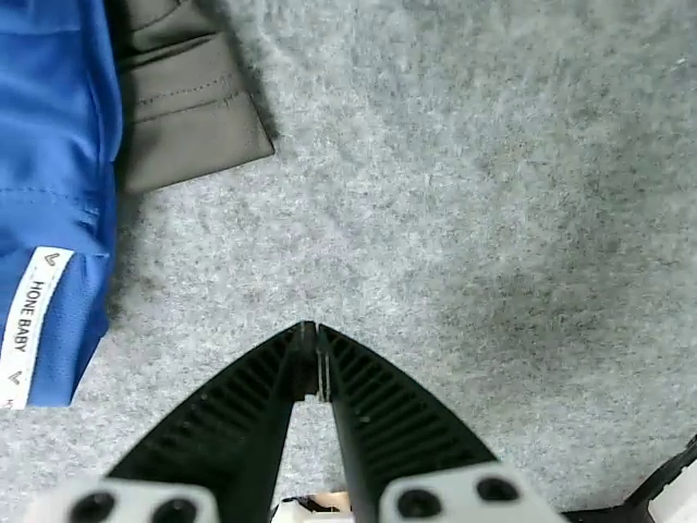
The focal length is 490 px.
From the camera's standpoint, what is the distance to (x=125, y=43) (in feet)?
0.52

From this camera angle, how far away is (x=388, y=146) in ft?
0.60

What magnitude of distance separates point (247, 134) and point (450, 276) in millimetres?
102

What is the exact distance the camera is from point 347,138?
183mm

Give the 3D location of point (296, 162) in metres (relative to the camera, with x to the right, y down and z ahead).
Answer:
(-0.015, -0.035, 0.188)

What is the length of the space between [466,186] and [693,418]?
18.2cm

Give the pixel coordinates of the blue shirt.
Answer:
(49,185)

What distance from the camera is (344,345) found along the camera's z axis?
0.12m

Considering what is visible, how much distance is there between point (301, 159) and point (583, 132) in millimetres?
104

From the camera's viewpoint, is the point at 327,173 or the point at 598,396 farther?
the point at 598,396

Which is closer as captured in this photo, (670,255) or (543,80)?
(543,80)

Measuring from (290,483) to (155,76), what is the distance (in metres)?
0.22

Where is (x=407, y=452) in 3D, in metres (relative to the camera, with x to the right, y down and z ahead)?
(0.013, 0.034, 0.086)

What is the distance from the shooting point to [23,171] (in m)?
0.15

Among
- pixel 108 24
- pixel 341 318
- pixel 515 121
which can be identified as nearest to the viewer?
pixel 108 24

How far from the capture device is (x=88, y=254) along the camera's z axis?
17.6cm

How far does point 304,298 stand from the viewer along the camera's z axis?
21.7cm

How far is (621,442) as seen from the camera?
0.26 meters
